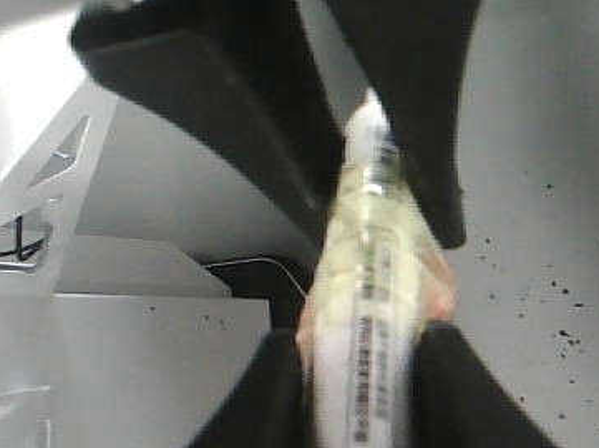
Work out which of the point at (199, 314) and the point at (243, 236) is closer to the camera. Tell me briefly.
It looks like the point at (199, 314) is nearer.

Work out which of the point at (546, 196) and the point at (12, 196) is closer to the camera. Tell me briefly.
It looks like the point at (12, 196) is nearer.

Work out which of the point at (433, 340) and the point at (462, 234) is closer to the camera. Tell me briefly.
It looks like the point at (433, 340) is nearer.

From where this photo was taken, how far away is the point at (165, 191)? Report lengths in centimeters. Tell me briefly.
The point at (165, 191) sits about 119.4 cm away.

